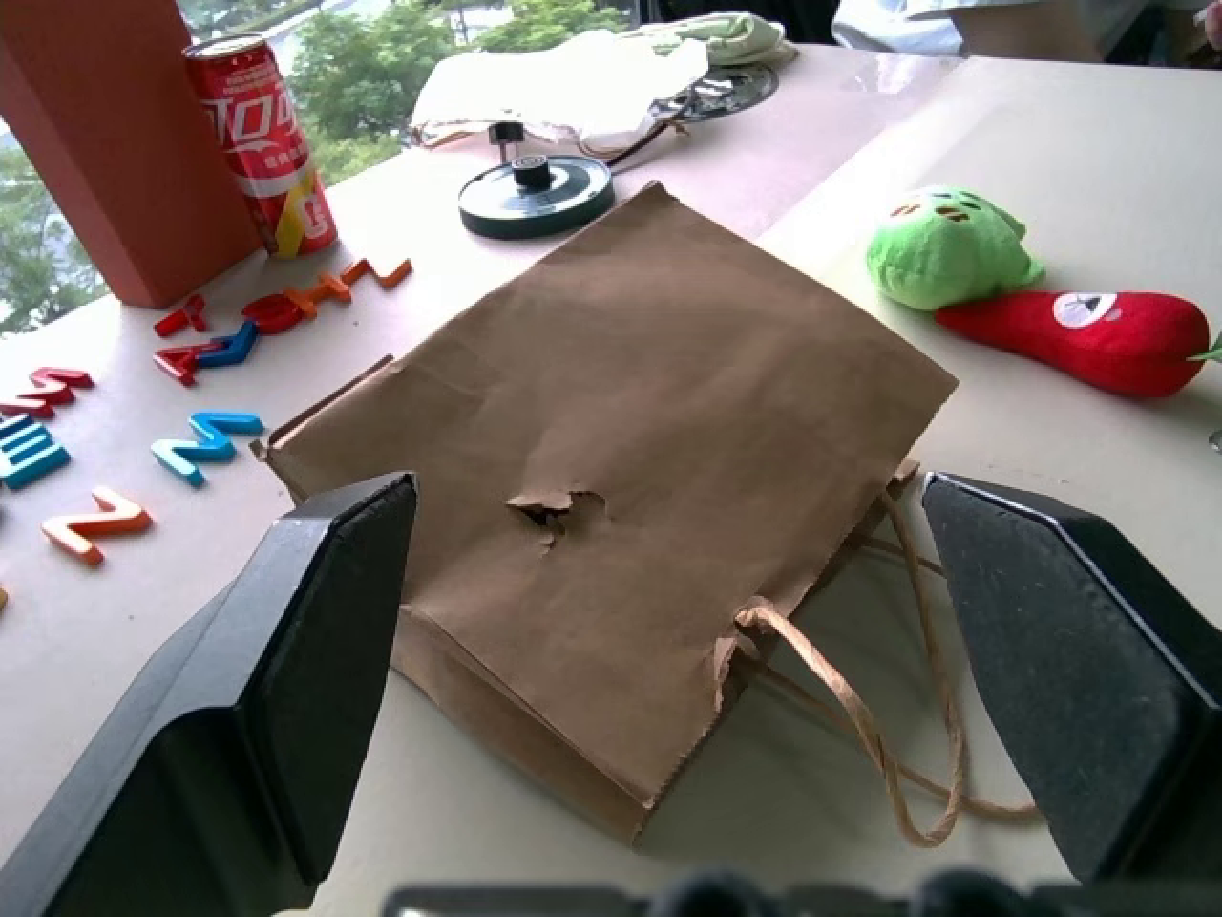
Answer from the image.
Prompt: Give a pixel on a red toy, and its distance along the optical axis in inches.
Response: [1087, 335], 12.8 in

Prompt: What would you say the width of the bag at [631, 478] is, in inches? Just the number.
Response: 5.6

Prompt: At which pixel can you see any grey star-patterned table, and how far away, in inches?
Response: not in this picture

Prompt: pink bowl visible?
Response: no

